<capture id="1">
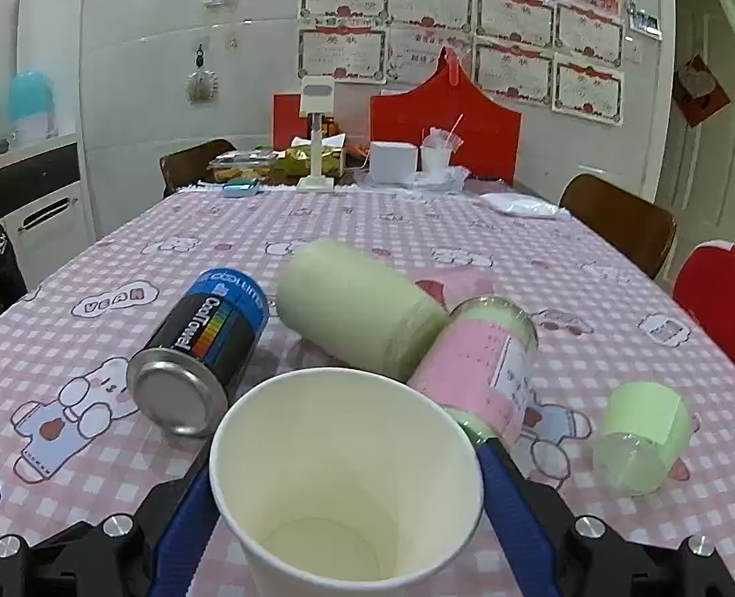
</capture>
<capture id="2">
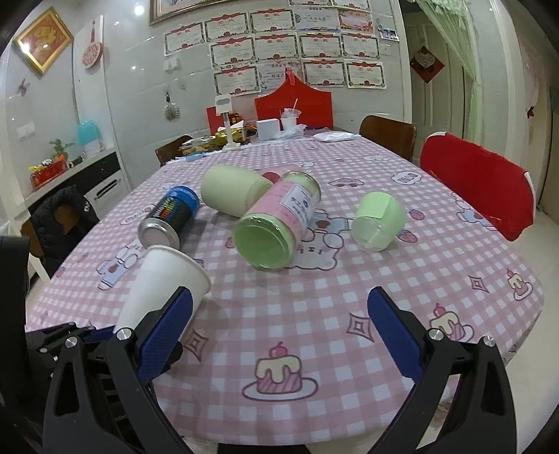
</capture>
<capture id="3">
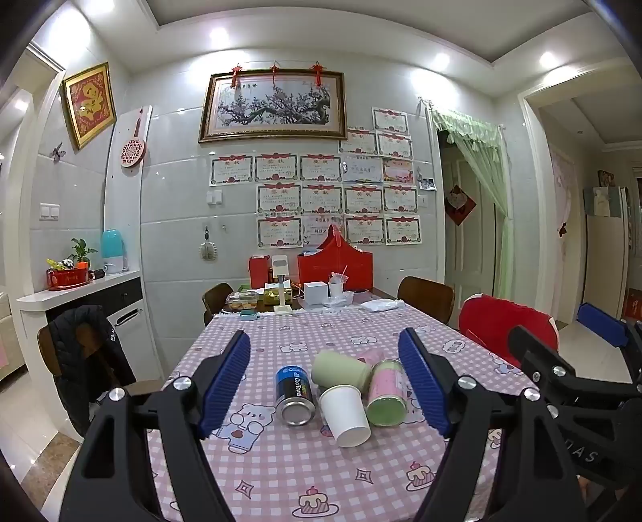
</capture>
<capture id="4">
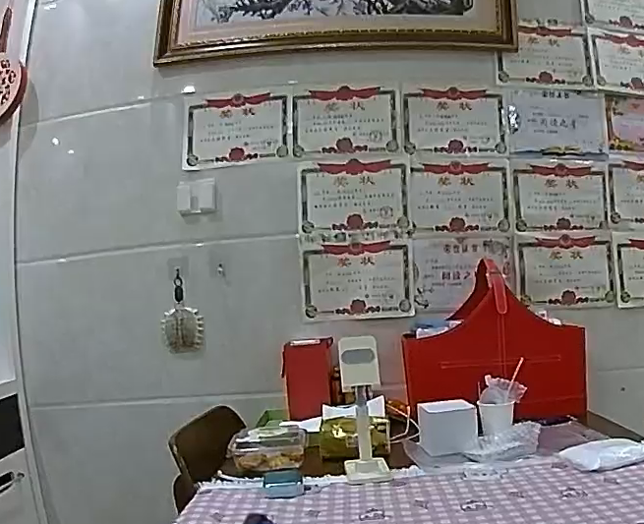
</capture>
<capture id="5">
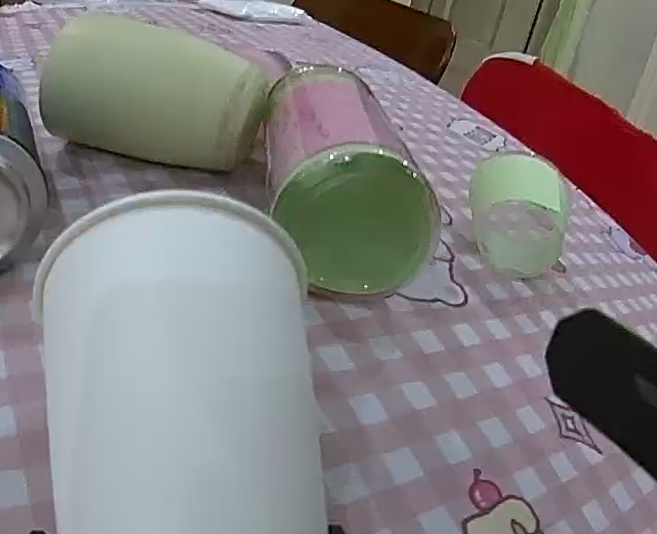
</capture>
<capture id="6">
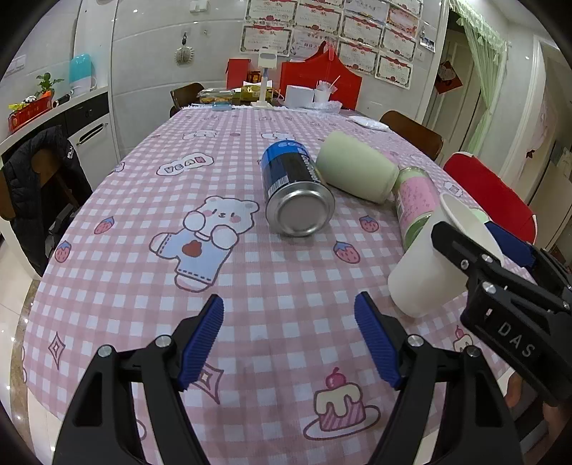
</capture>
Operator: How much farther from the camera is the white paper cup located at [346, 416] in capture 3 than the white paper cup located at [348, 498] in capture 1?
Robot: 7.0 inches
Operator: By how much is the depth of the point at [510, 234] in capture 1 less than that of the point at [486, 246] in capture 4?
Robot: 34.5 inches
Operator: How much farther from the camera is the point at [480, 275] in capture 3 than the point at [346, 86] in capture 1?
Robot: 36.6 inches
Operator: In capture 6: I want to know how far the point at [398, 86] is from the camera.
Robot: ~42.2 inches
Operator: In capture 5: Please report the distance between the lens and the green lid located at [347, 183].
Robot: ~7.9 inches
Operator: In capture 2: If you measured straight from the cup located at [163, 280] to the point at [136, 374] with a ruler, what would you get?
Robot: ~4.7 inches
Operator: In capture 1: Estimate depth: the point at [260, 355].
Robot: ~12.2 inches
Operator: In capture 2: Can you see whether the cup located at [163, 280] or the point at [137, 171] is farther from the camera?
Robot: the point at [137, 171]
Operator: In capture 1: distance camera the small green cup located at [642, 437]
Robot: ~7.1 inches
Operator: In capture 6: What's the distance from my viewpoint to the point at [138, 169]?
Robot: ~11.4 inches
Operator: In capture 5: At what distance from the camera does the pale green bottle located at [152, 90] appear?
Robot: ~9.8 inches
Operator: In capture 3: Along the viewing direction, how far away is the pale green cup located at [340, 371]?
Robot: ~17.3 inches
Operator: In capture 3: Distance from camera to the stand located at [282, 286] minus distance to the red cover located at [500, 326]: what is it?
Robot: ~12.7 inches
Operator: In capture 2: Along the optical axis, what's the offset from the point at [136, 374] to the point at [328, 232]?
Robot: ~9.5 inches
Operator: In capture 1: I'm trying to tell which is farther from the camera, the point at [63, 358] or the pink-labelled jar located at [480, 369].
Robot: the point at [63, 358]
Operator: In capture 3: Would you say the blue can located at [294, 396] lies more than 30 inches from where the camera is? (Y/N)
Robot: N
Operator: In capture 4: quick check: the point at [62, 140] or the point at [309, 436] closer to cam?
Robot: the point at [309, 436]
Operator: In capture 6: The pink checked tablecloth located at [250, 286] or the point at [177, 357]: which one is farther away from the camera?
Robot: the pink checked tablecloth located at [250, 286]
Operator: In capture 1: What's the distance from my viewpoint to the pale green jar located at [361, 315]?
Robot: ~10.4 inches
